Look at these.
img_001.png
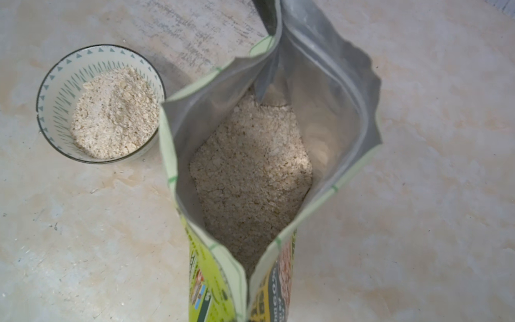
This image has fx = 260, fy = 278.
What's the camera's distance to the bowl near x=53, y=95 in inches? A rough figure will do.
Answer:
Around 10 inches
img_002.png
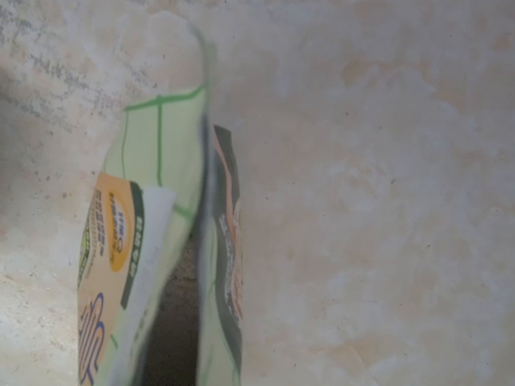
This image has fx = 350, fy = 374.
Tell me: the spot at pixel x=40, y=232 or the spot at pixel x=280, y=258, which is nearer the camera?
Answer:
The spot at pixel x=40, y=232
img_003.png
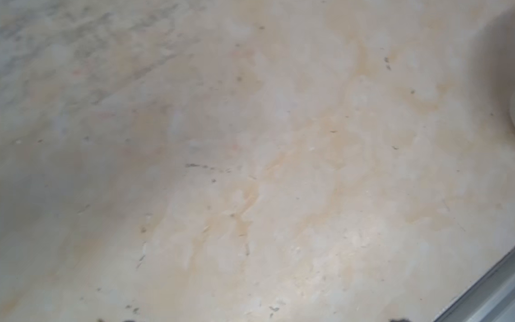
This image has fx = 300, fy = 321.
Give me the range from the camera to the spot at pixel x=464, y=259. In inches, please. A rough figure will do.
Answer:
Around 11 inches
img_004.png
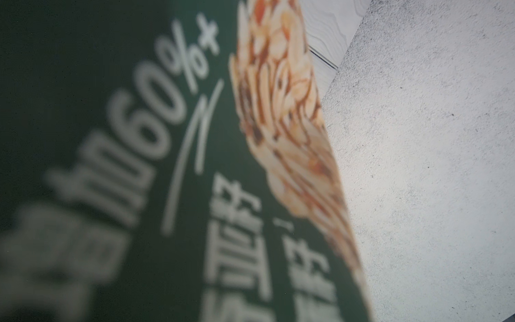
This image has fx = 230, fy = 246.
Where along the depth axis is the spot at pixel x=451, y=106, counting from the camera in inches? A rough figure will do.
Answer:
Around 17 inches
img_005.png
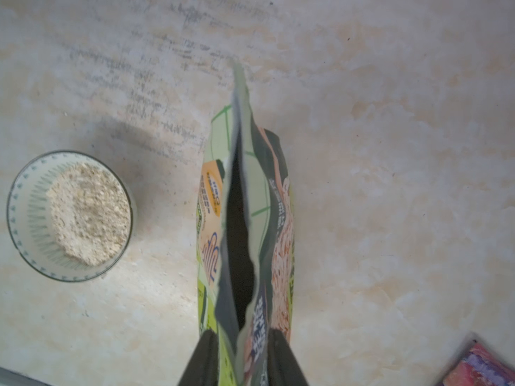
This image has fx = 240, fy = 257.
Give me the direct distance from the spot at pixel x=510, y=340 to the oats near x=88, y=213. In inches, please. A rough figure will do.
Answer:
Around 20 inches
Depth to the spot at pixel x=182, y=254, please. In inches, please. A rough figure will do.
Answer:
Around 11 inches
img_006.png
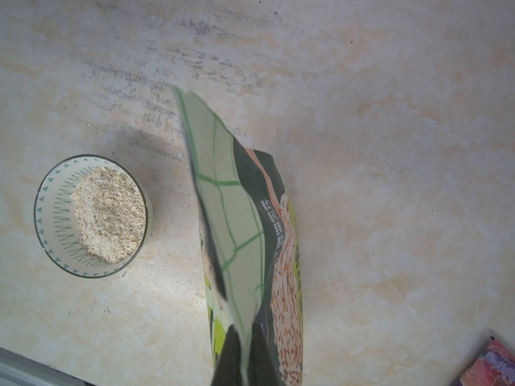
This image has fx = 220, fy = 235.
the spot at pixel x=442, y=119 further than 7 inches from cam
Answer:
Yes
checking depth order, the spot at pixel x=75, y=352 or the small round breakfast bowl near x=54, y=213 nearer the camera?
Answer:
The small round breakfast bowl near x=54, y=213
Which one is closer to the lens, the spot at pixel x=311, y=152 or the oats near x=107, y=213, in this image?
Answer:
The oats near x=107, y=213
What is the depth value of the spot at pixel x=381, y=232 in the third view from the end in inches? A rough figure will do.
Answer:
Around 20 inches
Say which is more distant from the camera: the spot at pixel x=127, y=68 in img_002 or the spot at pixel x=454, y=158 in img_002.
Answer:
The spot at pixel x=454, y=158 in img_002
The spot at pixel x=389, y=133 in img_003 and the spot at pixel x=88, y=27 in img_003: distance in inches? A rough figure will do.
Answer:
Around 10 inches
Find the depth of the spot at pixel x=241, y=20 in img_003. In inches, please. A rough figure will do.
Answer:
Around 10 inches
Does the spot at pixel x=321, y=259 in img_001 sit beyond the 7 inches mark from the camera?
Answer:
Yes
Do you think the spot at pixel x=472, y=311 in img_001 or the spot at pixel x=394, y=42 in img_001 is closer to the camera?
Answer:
The spot at pixel x=472, y=311 in img_001
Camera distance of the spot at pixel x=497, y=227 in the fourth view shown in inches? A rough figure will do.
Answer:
Around 19 inches
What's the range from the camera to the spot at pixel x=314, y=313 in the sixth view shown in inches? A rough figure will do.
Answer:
Around 10 inches
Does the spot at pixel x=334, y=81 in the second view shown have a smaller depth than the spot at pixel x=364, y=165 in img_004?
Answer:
Yes
